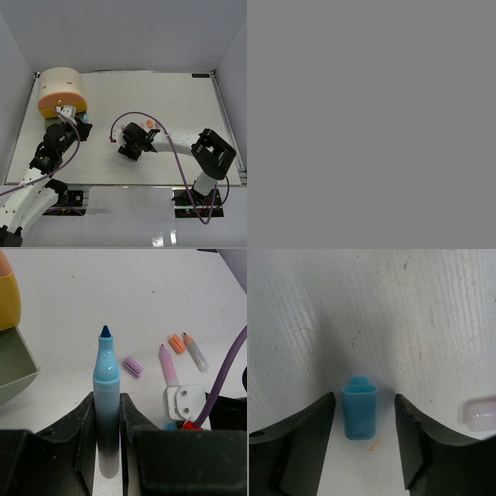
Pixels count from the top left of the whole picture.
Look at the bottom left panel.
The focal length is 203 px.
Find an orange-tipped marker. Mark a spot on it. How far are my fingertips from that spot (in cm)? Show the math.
Where the fingertips would meet: at (109, 397), depth ≈ 14.9 cm
Orange-tipped marker: at (195, 352), depth ≈ 47.2 cm
Forward = object depth − fingertip depth = 47.2 − 14.9 = 32.3 cm
Right of the fingertips ≈ 19.0 cm
Down from the fingertips ≈ -6.9 cm
Total distance = √(forward² + right² + down²) = √(32.3² + 19.0² + (-6.9)²) = 38.1 cm
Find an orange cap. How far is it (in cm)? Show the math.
Position in the image: (178, 343)
Edge pixels: (171, 336), (183, 352)
Span in the image = √((183 − 171)² + (352 − 336)²) = 20 px
Real span ≈ 4.6 cm
Depth = focal length × real span / span in the image = 203 × 4.6 / 20 = 46.7 cm
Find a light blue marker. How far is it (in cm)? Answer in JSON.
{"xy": [105, 368], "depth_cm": 9.9}
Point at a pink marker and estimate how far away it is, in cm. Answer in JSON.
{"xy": [167, 364], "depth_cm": 42.9}
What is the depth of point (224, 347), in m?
0.53
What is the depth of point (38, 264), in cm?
43.4
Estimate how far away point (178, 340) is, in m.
0.46
